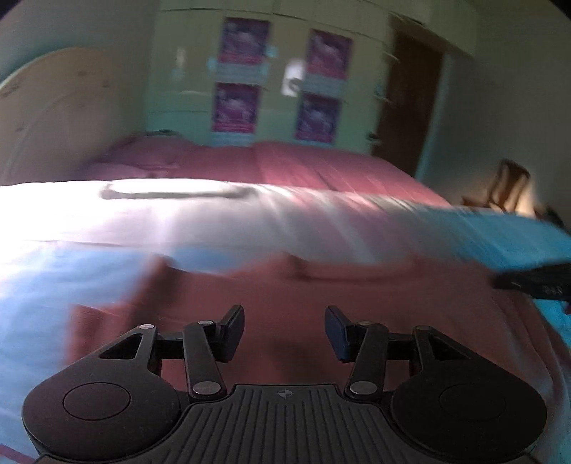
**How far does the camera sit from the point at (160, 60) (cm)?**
163.3cm

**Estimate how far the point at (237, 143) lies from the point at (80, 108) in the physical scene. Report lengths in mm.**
1532mm

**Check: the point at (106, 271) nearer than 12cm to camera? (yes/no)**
no

